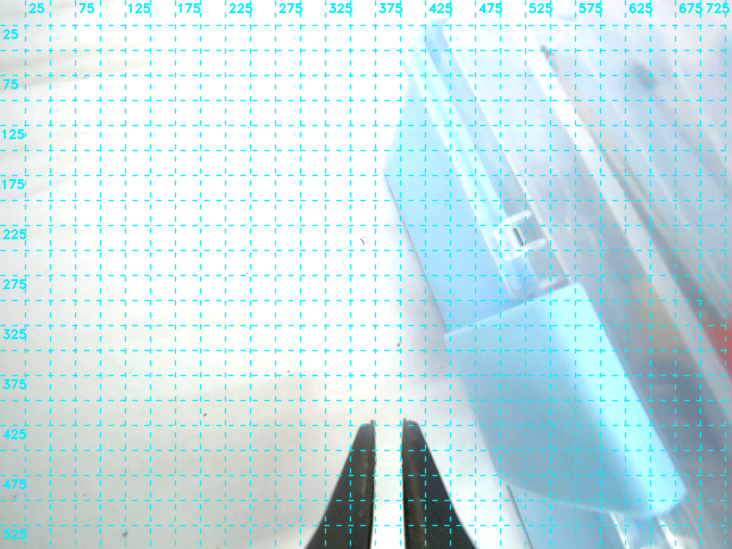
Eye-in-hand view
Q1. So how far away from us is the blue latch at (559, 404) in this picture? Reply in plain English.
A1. Estimated at 7.5 centimetres.

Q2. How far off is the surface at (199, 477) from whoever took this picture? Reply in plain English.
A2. That's 12.2 centimetres.

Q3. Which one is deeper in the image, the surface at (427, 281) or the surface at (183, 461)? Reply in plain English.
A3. It's the surface at (427, 281).

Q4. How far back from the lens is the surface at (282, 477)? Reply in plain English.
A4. Somewhere near 12.6 centimetres.

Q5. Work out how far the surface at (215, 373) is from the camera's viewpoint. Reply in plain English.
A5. 13.2 centimetres or so.

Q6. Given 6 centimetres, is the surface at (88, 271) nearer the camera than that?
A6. No.

